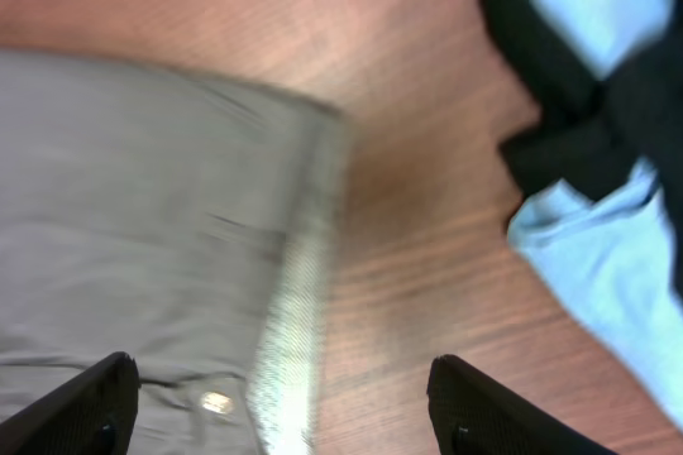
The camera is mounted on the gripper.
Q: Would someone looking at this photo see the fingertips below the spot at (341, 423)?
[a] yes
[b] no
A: b
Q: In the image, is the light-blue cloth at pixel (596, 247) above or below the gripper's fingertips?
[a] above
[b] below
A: a
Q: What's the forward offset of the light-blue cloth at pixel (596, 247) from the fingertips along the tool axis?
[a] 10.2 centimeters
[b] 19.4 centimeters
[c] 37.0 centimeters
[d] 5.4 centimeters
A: a
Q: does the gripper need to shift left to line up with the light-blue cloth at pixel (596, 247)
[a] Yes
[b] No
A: b
